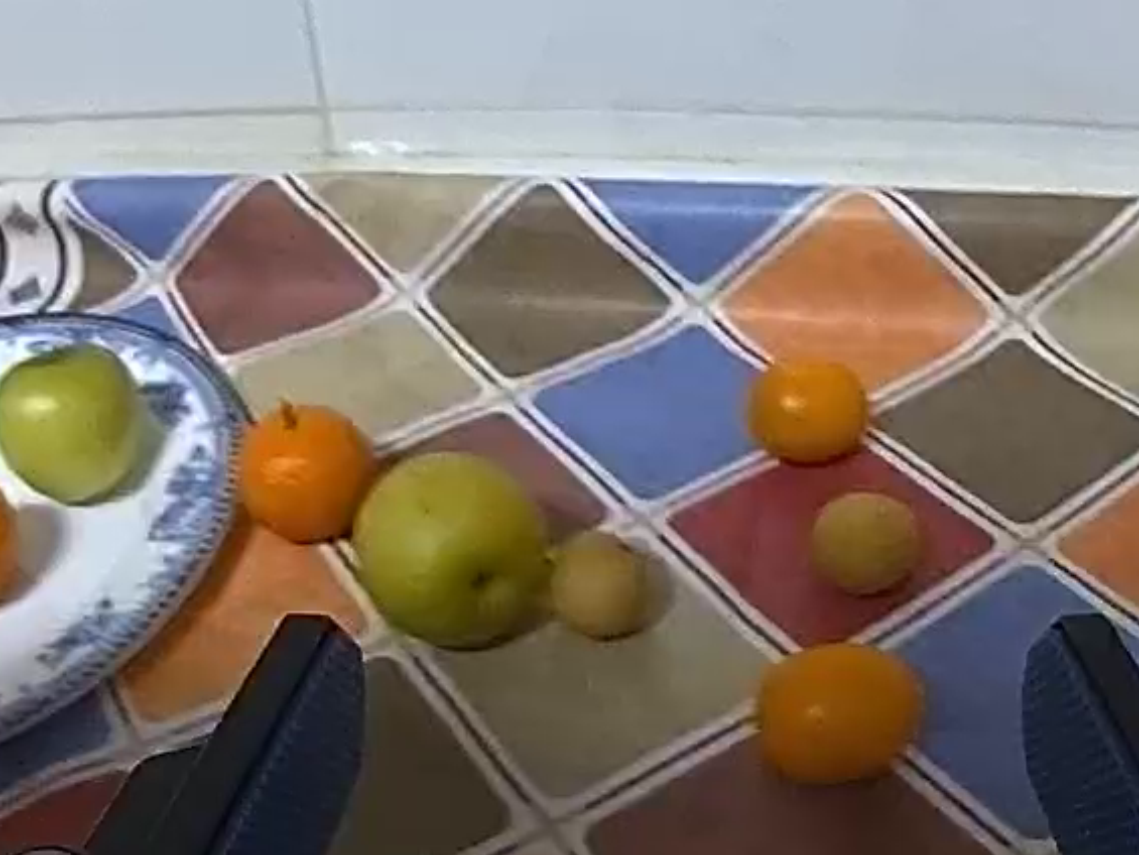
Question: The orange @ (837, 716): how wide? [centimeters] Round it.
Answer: 4

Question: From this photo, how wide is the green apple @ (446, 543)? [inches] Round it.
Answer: 2

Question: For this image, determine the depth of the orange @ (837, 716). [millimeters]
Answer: 263

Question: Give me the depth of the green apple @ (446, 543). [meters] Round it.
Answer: 0.29

